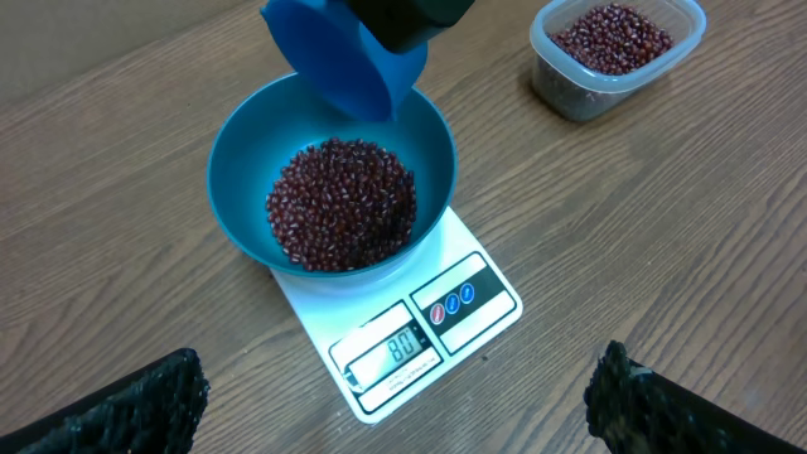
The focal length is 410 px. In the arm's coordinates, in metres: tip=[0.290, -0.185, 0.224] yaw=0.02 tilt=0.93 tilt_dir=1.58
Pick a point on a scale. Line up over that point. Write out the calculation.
Scale: pixel (399, 319)
Going straight down, the gripper lands at: (399, 416)
Offset right in the picture: about -0.001 m
Offset up in the picture: about 0.067 m
Picture right, in the arm's axes = (cos(yaw), sin(yaw)) = (cos(0.02), sin(0.02)) = (1.000, 0.020)
Picture up, in the arm's axes = (-sin(yaw), cos(yaw)) = (-0.020, 1.000)
Move = offset right * picture right + offset up * picture up = -0.001 * (1.000, 0.020) + 0.067 * (-0.020, 1.000) = (-0.002, 0.067) m
New position = tip + move = (0.290, -0.185) + (-0.002, 0.067) = (0.288, -0.118) m
Distance to move = sqrt((-0.002)^2 + 0.067^2) = 0.067 m
Lined up before moving (within 0.02 m)? 0.067 >= 0.02, so no
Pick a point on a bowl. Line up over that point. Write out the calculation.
Bowl: pixel (284, 120)
Going straight down, the gripper lands at: (399, 416)
Offset right in the picture: about -0.094 m
Offset up in the picture: about 0.211 m
Picture right, in the arm's axes = (cos(yaw), sin(yaw)) = (cos(0.02), sin(0.02)) = (1.000, 0.020)
Picture up, in the arm's axes = (-sin(yaw), cos(yaw)) = (-0.020, 1.000)
Move = offset right * picture right + offset up * picture up = -0.094 * (1.000, 0.020) + 0.211 * (-0.020, 1.000) = (-0.098, 0.209) m
New position = tip + move = (0.290, -0.185) + (-0.098, 0.209) = (0.192, 0.024) m
Distance to move = sqrt((-0.098)^2 + 0.209^2) = 0.231 m
Lined up before moving (within 0.02 m)? 0.231 >= 0.02, so no
